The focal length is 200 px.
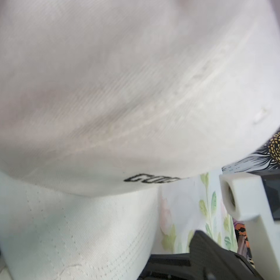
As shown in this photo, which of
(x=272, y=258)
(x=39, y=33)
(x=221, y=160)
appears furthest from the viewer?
(x=272, y=258)

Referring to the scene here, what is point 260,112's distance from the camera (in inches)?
2.74

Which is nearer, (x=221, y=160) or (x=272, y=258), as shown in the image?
(x=221, y=160)

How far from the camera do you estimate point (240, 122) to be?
6.8cm

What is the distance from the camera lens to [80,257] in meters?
0.11

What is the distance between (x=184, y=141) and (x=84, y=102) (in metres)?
0.03

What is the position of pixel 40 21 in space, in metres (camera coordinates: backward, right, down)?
(-0.055, -0.031, -0.035)

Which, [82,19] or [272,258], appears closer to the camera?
[82,19]

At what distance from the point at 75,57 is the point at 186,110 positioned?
36mm

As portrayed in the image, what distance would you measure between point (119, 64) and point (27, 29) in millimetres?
31

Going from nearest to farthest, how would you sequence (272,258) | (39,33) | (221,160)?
(39,33) → (221,160) → (272,258)

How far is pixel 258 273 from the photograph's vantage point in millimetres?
188

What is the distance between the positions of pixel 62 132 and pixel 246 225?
0.578ft

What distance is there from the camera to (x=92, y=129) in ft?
0.20

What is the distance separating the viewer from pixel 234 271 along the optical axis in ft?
0.26

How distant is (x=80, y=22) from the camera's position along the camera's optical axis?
5.6 cm

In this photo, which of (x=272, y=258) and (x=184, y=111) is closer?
(x=184, y=111)

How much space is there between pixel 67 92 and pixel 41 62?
12 mm

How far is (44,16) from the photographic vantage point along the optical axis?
5.5 centimetres

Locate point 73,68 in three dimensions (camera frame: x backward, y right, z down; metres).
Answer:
(-0.057, -0.021, -0.020)

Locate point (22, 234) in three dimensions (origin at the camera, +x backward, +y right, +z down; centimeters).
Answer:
(-9.1, -5.8, 4.4)

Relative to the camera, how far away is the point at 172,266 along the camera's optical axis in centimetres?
18.1

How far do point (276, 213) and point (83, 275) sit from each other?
0.14 metres
